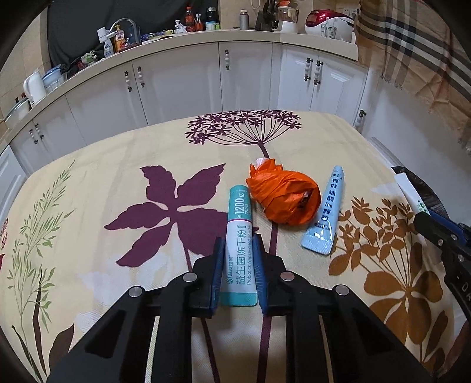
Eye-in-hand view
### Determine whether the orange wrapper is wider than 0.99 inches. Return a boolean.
true

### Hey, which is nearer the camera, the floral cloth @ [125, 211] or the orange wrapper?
the orange wrapper

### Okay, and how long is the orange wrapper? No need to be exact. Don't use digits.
two inches

